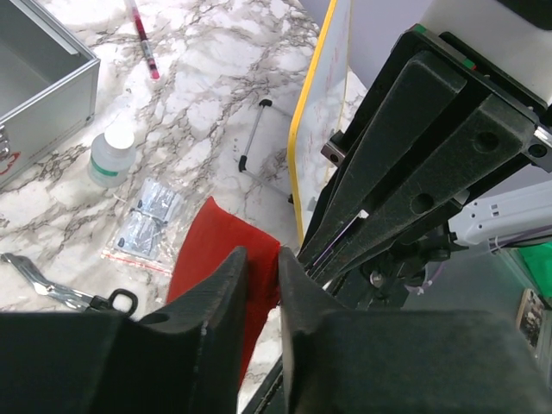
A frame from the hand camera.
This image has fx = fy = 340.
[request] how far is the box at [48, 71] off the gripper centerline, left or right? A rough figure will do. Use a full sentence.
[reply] The arm's lateral step to align the jaws with the box is 26 cm left.
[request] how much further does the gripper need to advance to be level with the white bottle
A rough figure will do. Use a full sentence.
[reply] The remaining forward travel before the fingers are even with the white bottle is 19 cm.
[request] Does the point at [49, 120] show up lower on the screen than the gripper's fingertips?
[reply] No.
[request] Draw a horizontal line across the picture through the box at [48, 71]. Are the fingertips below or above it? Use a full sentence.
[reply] In the picture, the fingertips are below the box at [48, 71].
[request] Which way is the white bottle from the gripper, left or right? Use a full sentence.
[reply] With the gripper as reference, the white bottle sits to the left.
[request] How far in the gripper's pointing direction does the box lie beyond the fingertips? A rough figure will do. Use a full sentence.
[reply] The remaining forward travel before the fingers are even with the box is 29 cm.
